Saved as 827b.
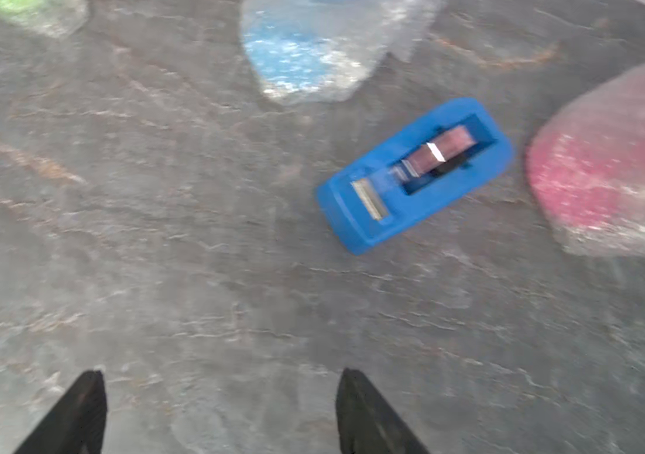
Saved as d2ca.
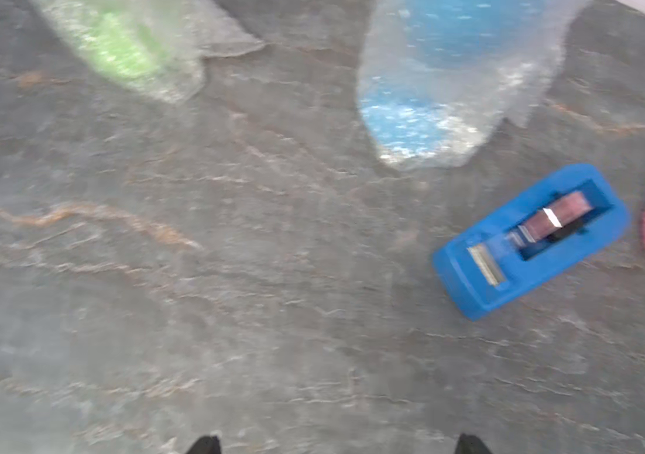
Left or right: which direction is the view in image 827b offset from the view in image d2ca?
right
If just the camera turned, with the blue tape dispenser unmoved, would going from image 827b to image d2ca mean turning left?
yes
